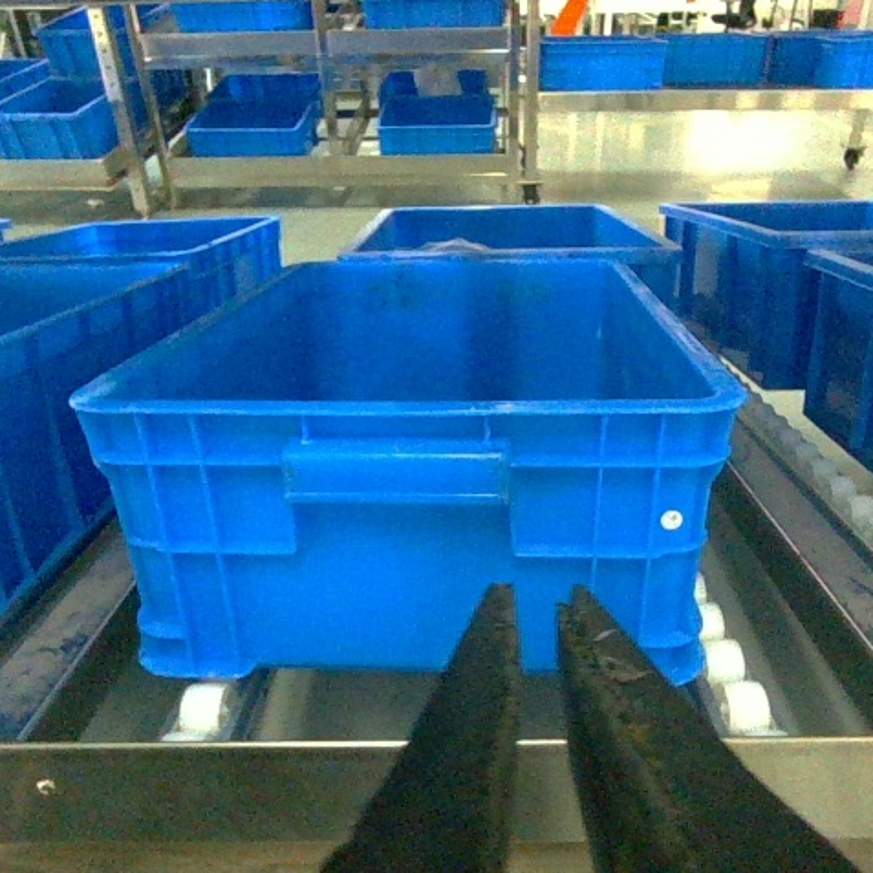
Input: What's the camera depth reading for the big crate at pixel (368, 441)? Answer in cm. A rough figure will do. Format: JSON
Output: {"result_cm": 34}
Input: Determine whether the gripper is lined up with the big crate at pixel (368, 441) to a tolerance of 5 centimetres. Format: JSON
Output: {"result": false}
